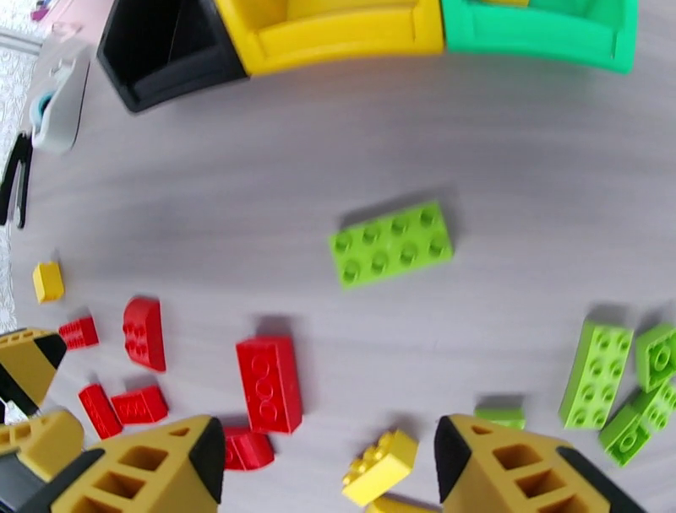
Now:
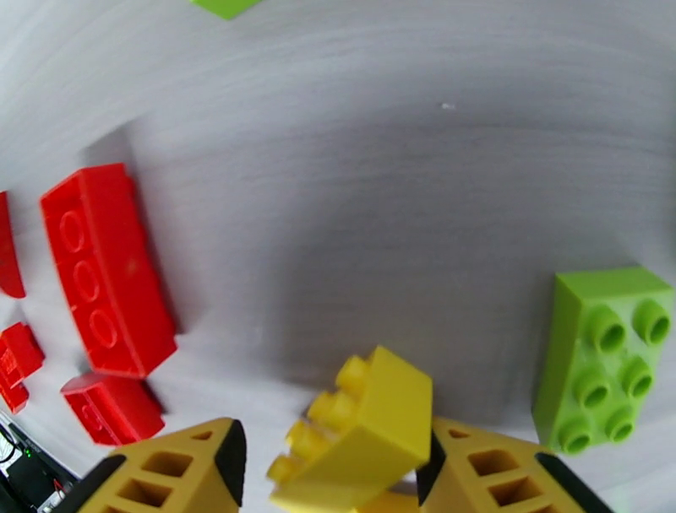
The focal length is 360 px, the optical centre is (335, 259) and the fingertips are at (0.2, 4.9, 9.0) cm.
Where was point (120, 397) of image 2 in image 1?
[253, 443]
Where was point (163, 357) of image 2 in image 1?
[296, 426]
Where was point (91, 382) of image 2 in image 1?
[234, 433]
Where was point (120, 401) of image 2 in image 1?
[253, 444]
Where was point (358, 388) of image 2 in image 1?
[387, 445]
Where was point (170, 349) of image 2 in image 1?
[299, 422]
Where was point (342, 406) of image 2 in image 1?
[379, 452]
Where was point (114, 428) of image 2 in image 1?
[244, 459]
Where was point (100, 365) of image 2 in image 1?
[257, 427]
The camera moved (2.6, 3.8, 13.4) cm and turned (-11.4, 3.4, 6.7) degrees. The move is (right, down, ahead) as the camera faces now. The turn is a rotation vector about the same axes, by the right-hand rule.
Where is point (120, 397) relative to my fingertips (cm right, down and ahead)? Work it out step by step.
Same point in image 1: (253, 443)
Lens distortion: too large to triangulate
Estimated depth ≈ 11.2 cm
Right of the camera ≈ -8.5 cm
Down from the camera ≈ 5.4 cm
From the fingertips = (right, down, depth) - fingertips = (-8.5, 5.4, 11.2) - (0.2, 4.9, 9.0) = (-8.7, 0.5, 2.2) cm
If I closed now, would that point be between the fingertips? no
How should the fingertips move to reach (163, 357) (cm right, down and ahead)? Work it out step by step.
Same point in image 1: (296, 426)
Lens distortion: too large to triangulate
Estimated depth ≈ 9.9 cm
Right of the camera ≈ -5.4 cm
Down from the camera ≈ 3.1 cm
From the fingertips = (right, down, depth) - fingertips = (-5.4, 3.1, 9.9) - (0.2, 4.9, 9.0) = (-5.6, -1.8, 0.9) cm
If I closed now, would that point be between the fingertips? no
